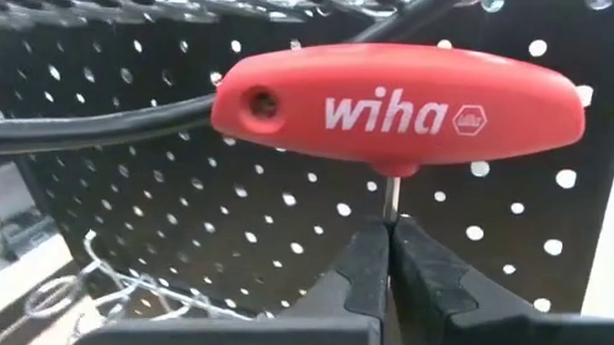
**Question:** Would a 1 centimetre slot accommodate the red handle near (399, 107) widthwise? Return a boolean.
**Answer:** false

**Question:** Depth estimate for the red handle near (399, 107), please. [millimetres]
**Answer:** 81 millimetres.

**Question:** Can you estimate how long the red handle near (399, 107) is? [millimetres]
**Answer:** It comes to about 80 millimetres.

